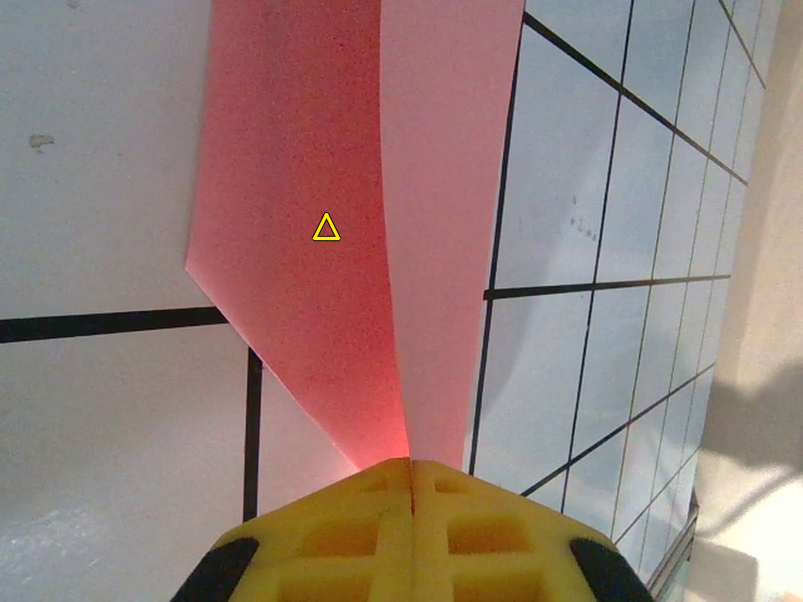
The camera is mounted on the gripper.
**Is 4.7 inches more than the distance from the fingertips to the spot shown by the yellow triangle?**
Yes

